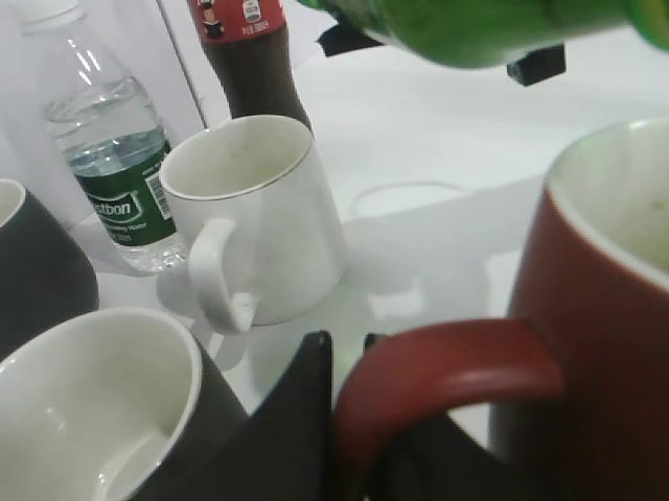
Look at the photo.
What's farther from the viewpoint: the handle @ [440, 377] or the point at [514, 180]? The point at [514, 180]
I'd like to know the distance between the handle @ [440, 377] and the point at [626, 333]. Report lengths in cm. 2.3 cm
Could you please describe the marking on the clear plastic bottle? It has a dark green label with white lettering and a barcode.
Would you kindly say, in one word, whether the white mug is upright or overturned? Upright
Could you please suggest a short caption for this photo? Mugs and bottles on a white surface
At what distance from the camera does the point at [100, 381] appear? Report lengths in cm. 20.0 cm
